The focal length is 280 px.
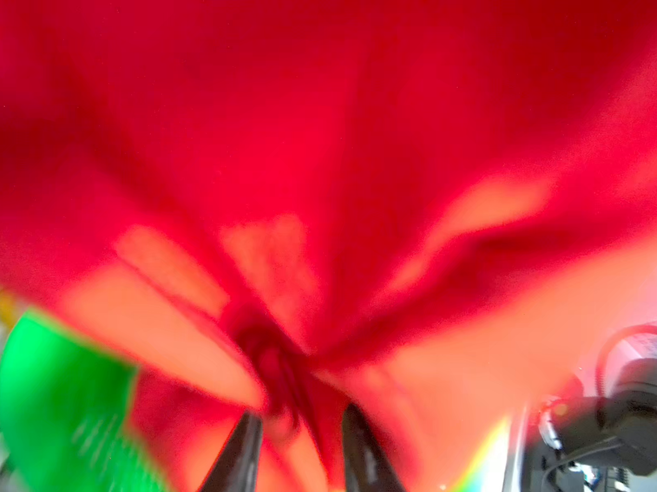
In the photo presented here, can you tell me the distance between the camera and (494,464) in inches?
12.02

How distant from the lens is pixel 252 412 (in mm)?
86

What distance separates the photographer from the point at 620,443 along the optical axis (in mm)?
298

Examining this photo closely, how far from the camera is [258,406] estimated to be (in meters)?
0.10

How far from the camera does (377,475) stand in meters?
0.07

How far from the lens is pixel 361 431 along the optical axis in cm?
7.8

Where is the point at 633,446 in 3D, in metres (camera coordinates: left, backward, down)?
(-0.286, -0.292, 0.177)

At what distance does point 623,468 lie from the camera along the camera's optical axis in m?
0.31

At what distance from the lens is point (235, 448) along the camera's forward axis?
7.0 cm

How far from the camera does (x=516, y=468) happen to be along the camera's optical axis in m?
0.32
